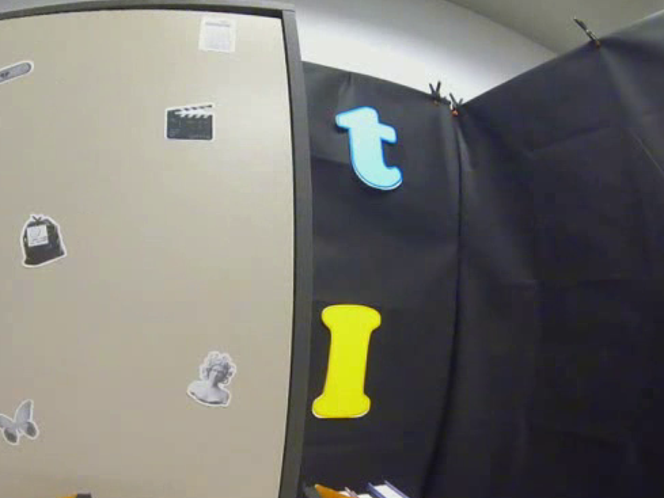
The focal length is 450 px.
### Please tell me the depth of the door at 118,345 as seen from the camera. Use inches. Answer in a sentence.
Along the camera's viewing axis, the door at 118,345 is 11.5 in out.

### Depth to the spot at pixel 499,468, please. Use inches. Answer in a sentence.
The camera depth at the spot at pixel 499,468 is 32.8 in.

### which is nearer, the spot at pixel 226,487 or the spot at pixel 175,135
Answer in a sentence.
Of the two, the spot at pixel 226,487 and the spot at pixel 175,135, the one nearest the camera is the spot at pixel 226,487.

### Does the spot at pixel 560,246 lie beyond 20 in of the camera? Write 1 for yes and 0 for no.
1

### how far apart the spot at pixel 334,181 and the door at 118,345
Use inches. Answer in a sentence.
Measured point to point, the spot at pixel 334,181 and the door at 118,345 are 31.1 in apart.

### From where this photo was taken, how far away is the spot at pixel 25,402 (inches)? Answer in a sentence.
The camera depth at the spot at pixel 25,402 is 10.1 in.

### How much distance separates the camera from the spot at pixel 334,181 (inches)? Answer in a sentence.
The spot at pixel 334,181 appears at a camera distance of 40.0 in.

### Let me know the depth of the spot at pixel 50,59. Use inches. Answer in a sentence.
In this image, the depth of the spot at pixel 50,59 is roughly 13.0 in.

